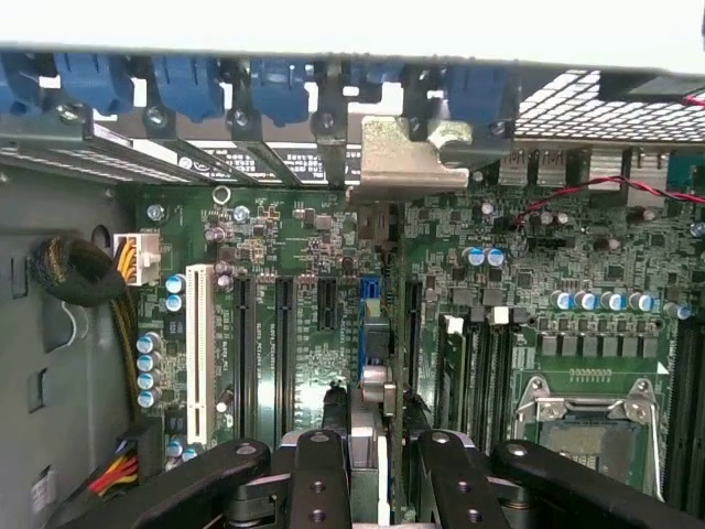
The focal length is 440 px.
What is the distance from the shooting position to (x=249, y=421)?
0.218 metres

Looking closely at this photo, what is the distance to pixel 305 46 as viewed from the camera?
0.062 m

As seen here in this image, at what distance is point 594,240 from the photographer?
21.6cm

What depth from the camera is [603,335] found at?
0.716 ft

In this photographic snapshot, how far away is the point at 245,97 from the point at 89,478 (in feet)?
0.560

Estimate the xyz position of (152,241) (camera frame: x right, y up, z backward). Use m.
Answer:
(-0.094, 0.013, -0.204)

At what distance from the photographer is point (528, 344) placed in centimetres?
22.0

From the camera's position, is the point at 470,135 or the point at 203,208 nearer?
the point at 470,135

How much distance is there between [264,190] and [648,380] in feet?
0.716

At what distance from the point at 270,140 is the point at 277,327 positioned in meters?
0.125

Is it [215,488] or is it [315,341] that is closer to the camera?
[215,488]

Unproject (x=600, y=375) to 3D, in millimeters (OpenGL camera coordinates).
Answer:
(129, -55, -222)

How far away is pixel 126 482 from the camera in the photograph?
0.192 meters

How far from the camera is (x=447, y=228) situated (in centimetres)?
21.5

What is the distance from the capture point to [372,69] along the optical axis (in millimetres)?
95

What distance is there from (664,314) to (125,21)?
258mm

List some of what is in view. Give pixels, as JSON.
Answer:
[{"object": "gpu", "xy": [371, 376]}]

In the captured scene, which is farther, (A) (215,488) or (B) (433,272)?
(B) (433,272)
